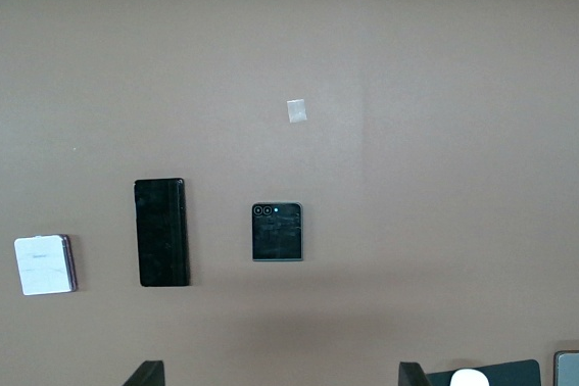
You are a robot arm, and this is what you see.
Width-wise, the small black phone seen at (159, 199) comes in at 7 centimetres.
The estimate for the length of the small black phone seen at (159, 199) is 16 centimetres.
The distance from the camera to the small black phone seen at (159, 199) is 57 centimetres.
